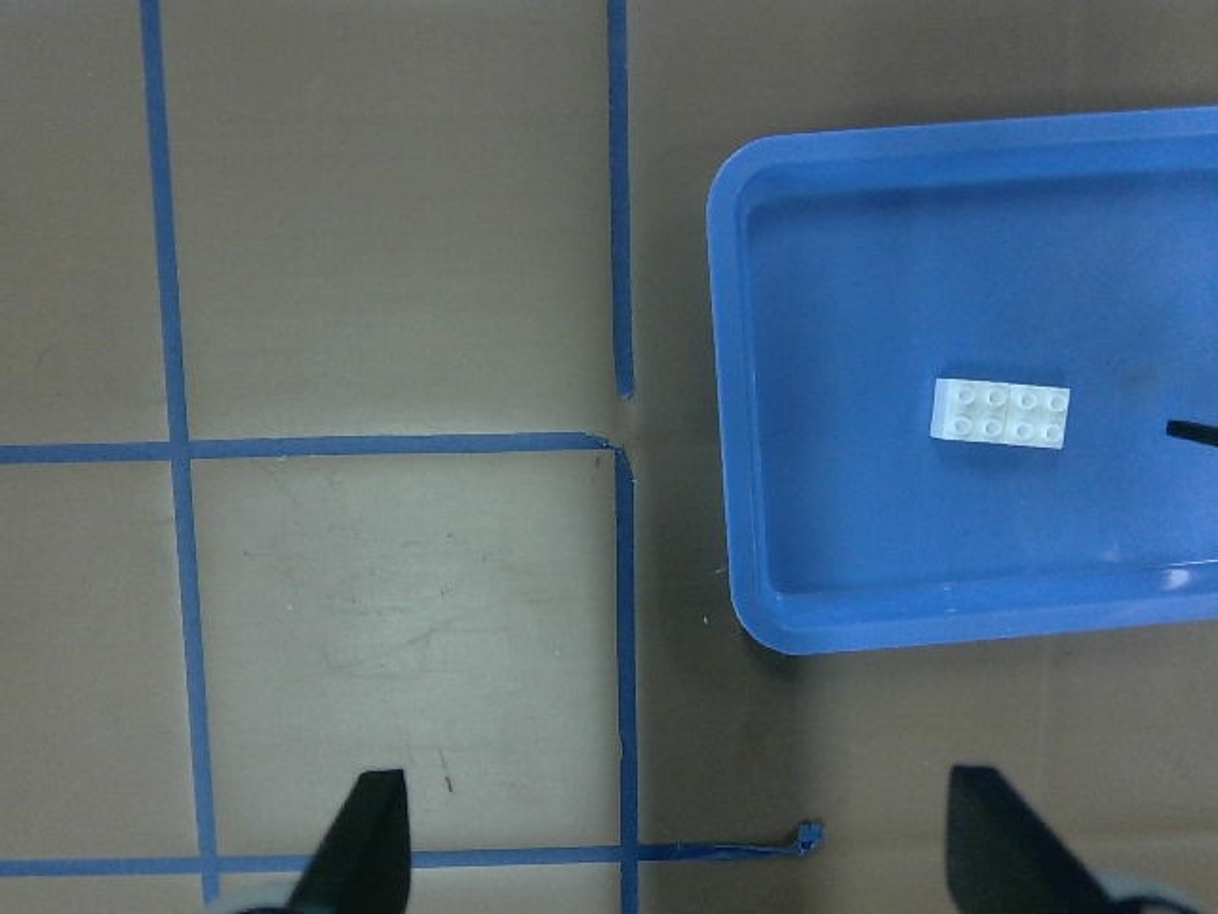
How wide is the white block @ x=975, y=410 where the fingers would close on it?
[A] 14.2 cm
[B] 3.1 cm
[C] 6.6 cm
[B]

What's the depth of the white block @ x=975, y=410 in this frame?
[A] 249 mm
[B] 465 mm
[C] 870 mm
[B]

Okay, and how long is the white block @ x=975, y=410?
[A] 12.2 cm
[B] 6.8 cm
[B]

